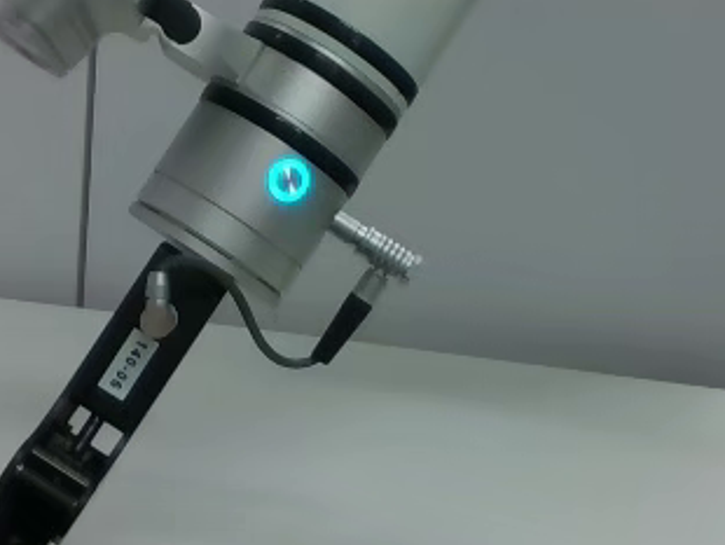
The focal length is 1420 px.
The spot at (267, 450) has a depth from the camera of 641mm.
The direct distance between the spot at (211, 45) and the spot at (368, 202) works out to 395mm.
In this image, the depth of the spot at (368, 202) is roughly 804mm.
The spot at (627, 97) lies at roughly 782mm from the camera.
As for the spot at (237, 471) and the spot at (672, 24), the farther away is the spot at (672, 24).
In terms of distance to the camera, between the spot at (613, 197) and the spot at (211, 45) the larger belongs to the spot at (613, 197).
